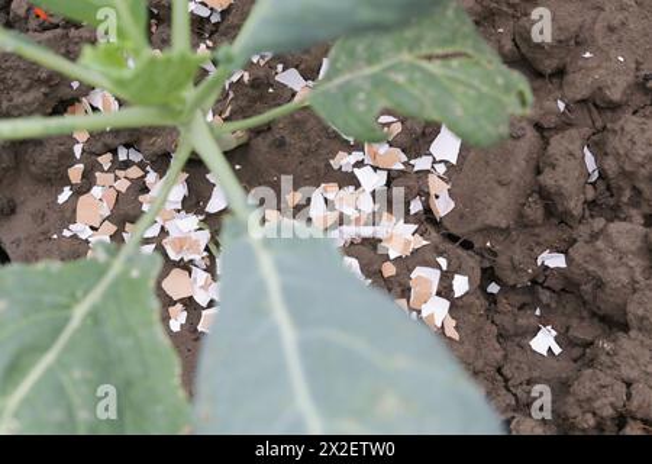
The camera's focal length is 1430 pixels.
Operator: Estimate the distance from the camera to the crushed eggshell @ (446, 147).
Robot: approximately 0.712 m
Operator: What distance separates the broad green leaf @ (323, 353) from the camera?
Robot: approximately 0.490 m
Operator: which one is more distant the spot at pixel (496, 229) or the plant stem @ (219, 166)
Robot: the spot at pixel (496, 229)
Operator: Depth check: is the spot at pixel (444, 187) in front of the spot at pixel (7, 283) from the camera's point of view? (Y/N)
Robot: N
